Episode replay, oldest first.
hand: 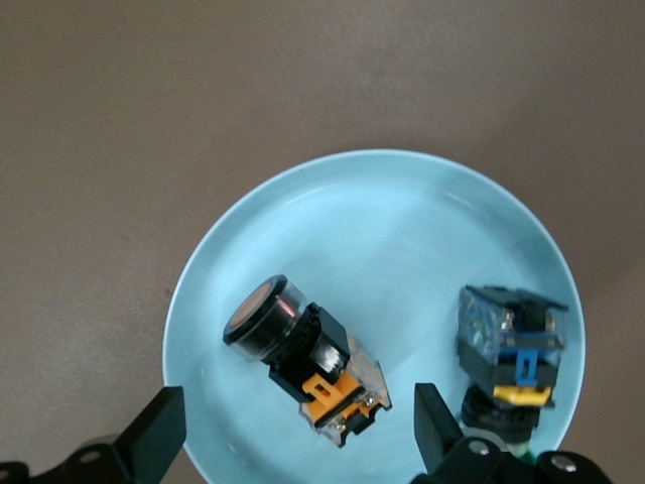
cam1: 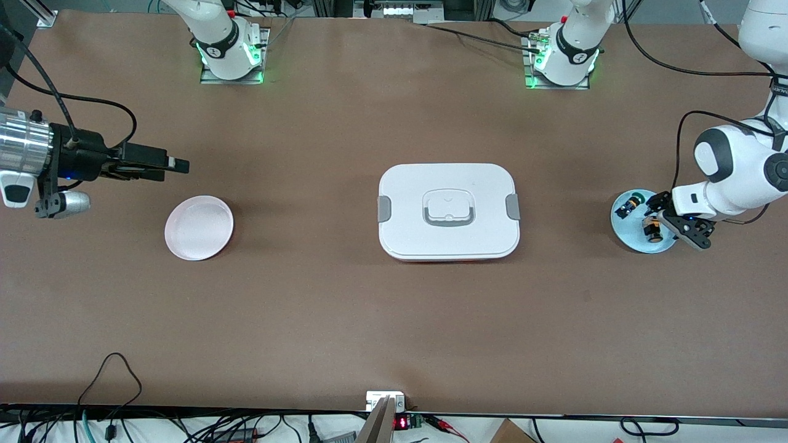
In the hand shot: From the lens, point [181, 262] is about 0.183 m away.
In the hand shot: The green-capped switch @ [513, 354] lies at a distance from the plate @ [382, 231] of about 0.074 m.
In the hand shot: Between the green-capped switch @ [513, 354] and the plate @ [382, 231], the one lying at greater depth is the plate.
